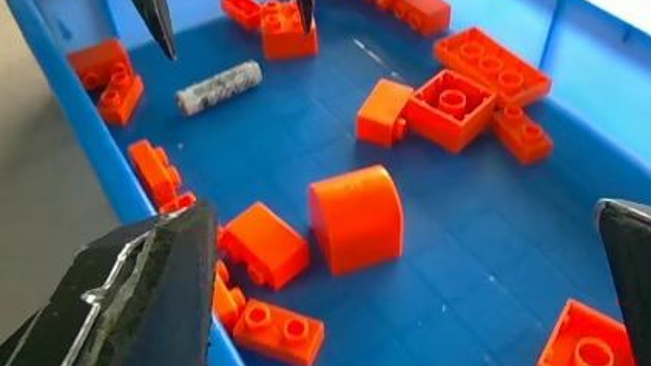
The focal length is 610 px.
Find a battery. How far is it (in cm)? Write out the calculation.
Position in the image: (216, 88)
Edges: (179, 105), (260, 70)
Size in pixels = √((260 - 179)² + (105 - 70)²) = 88 px
Physical size ≈ 4.6 cm
Distance from the camera = focal length × physical size / size in pixels = 610 × 4.6 / 88 = 31.9 cm
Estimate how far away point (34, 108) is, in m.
0.326
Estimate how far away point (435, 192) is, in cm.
27.3
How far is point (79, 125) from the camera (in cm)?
23.7
